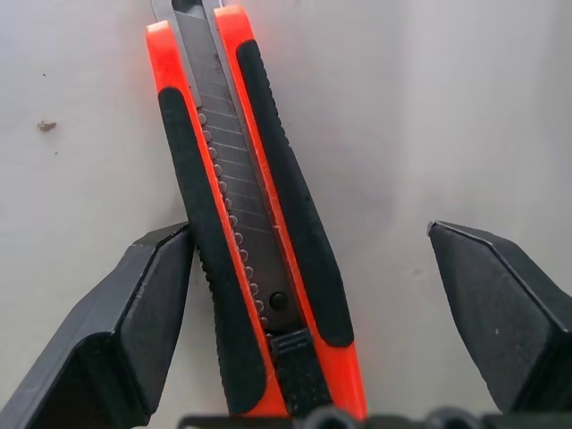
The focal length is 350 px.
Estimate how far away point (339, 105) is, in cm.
11.1
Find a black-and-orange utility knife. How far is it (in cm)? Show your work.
Position in the image: (284, 332)
Opposite edges: (191, 224), (310, 197)
Apparent span = √((310 − 191)² + (224 − 197)²) = 122 px
Physical span ≈ 3.1 cm
Depth = focal length × physical span ÷ apparent span = 350 × 3.1 ÷ 122 = 8.9 cm
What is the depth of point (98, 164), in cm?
10.2
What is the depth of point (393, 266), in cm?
11.1
